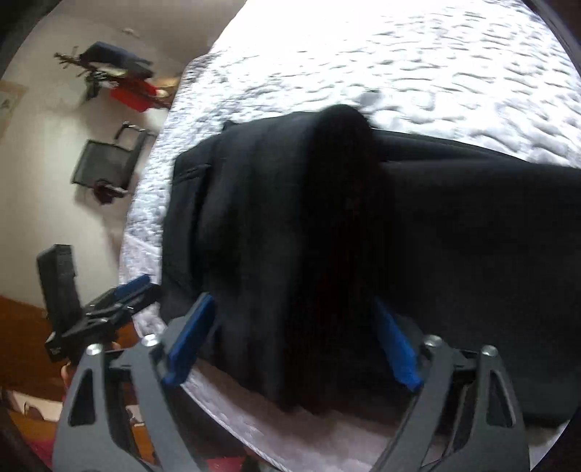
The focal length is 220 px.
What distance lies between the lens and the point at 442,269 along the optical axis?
9.4 centimetres

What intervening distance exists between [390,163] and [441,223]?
43 millimetres

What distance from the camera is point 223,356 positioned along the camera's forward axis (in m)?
0.13

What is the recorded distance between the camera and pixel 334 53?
187 mm

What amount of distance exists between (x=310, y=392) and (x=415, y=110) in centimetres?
20.6

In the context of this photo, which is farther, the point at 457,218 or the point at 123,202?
the point at 123,202

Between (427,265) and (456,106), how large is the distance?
115mm

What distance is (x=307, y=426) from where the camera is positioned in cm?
11.6

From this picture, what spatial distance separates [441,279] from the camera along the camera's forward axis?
9.4 centimetres

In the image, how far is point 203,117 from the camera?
0.34 metres

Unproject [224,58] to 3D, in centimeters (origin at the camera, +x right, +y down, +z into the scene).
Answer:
(-18.0, -48.2, 43.0)

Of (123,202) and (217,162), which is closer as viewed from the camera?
(217,162)

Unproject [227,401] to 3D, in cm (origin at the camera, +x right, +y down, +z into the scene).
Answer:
(-6.0, 15.1, 15.9)

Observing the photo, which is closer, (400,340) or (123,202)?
(400,340)

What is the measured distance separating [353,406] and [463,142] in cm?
17.7

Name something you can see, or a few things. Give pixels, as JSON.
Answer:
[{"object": "wooden floor", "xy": [21, 344]}, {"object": "black chair", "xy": [105, 167]}, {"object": "pants", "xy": [326, 236]}]

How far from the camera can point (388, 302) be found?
0.11 metres

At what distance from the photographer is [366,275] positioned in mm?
113
